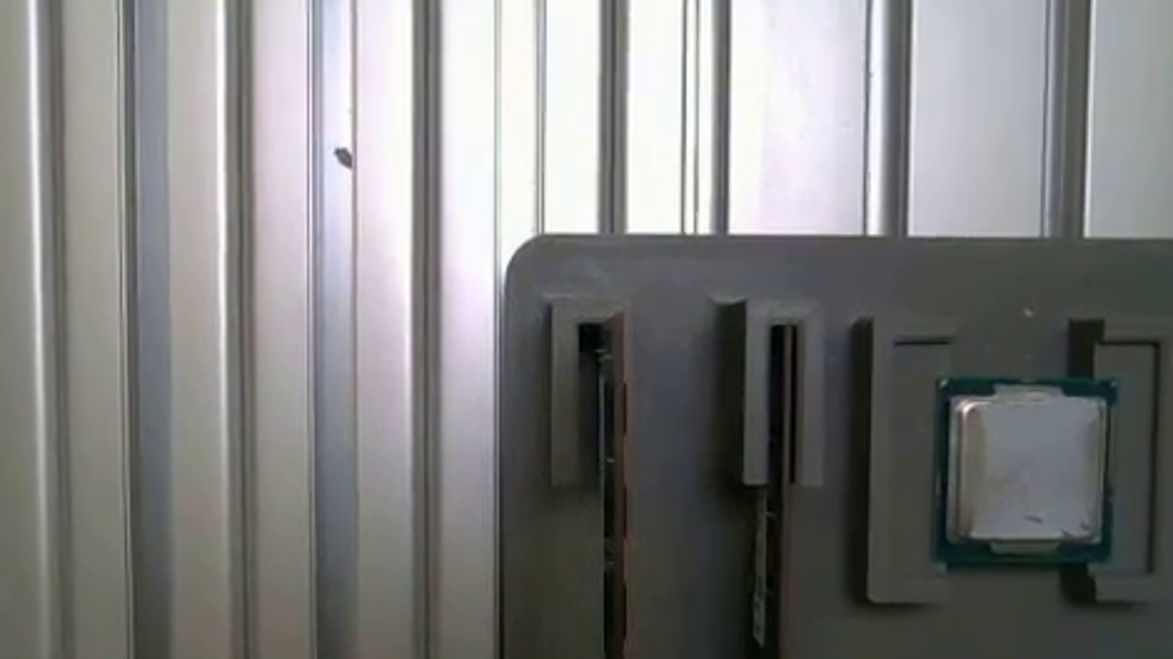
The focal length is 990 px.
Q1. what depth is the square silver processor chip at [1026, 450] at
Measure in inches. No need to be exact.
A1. 8 in

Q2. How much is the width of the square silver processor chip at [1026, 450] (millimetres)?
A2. 32 mm

